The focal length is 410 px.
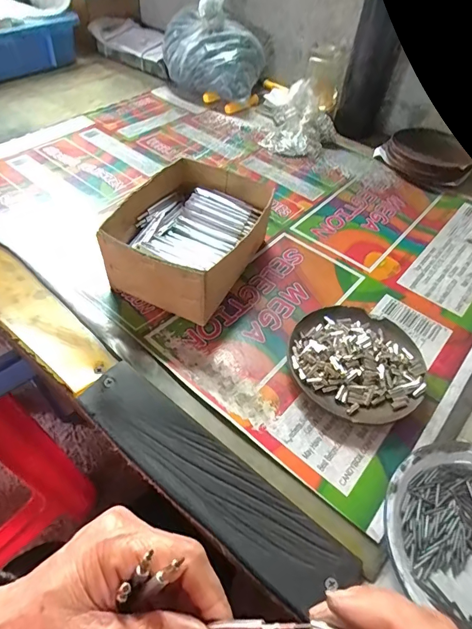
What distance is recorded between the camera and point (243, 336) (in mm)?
378

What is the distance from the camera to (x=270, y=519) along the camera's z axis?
0.272m

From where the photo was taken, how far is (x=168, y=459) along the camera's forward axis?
0.964 feet

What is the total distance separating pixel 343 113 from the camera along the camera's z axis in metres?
0.627

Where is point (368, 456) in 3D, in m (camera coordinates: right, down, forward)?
(0.101, 0.108, 0.313)

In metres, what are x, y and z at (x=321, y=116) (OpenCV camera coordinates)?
(0.125, -0.292, 0.599)

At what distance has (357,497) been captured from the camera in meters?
0.292

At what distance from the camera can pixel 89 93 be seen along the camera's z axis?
662 mm

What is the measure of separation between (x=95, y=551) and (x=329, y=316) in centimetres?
26.7

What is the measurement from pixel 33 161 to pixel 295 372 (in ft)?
1.476

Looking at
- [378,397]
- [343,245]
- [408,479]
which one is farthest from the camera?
[343,245]

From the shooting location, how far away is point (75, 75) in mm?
715

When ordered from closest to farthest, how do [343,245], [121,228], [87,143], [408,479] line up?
[408,479]
[121,228]
[343,245]
[87,143]

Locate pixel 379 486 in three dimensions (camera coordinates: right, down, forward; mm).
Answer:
(104, 125, 299)

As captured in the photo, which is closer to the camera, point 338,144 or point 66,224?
point 66,224

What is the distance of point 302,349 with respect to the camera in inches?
13.89

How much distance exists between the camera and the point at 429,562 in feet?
0.883

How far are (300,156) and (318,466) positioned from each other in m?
0.443

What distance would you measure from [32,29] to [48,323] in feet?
1.872

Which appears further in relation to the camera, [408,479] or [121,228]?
[121,228]

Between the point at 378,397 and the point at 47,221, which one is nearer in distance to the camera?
the point at 378,397

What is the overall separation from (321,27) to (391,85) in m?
0.142

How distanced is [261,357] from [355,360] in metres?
0.080
